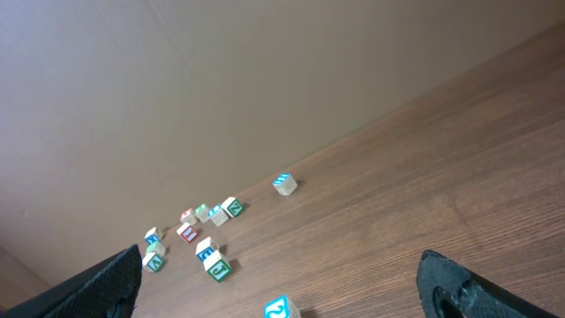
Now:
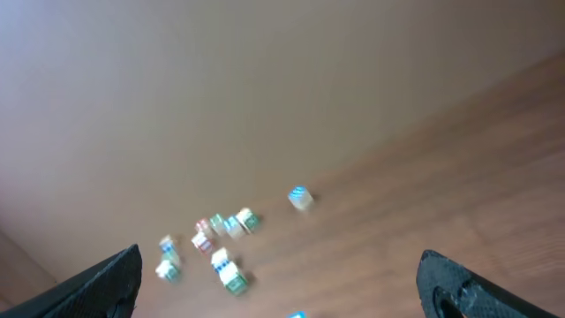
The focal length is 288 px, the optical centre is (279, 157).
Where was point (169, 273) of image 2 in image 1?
[154, 264]
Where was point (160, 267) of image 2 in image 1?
[145, 258]
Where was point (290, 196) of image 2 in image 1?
[275, 183]
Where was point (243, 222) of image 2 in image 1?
[228, 210]
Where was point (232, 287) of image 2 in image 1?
[216, 274]
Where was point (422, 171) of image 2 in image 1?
[404, 153]
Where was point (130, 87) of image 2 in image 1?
[106, 73]
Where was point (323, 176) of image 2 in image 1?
[308, 162]
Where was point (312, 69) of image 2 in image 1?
[294, 52]
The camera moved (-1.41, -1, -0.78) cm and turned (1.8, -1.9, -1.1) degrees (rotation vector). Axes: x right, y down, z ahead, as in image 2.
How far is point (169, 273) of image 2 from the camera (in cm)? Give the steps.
Same point in image 1: (154, 264)
Lens distortion: small
With the camera's turn undone = (154, 264) rotated by (-1.8, 1.9, 1.1) degrees = (162, 271)
Disparity in x = 162 − 169 = -7 px, too small to triangulate
Estimated depth ≈ 61.4 cm
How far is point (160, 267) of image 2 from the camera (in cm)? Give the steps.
Same point in image 1: (145, 258)
Lens distortion: small
With the camera's turn undone = (145, 258) rotated by (-1.8, 1.9, 1.1) degrees = (153, 264)
Disparity in x = 153 − 160 = -7 px, too small to triangulate
Estimated depth ≈ 61.5 cm
